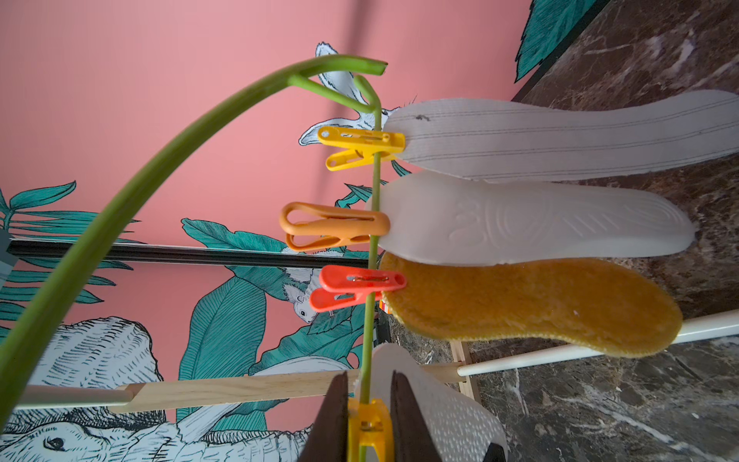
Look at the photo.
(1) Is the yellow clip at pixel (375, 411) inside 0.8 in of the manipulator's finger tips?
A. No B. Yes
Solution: B. Yes
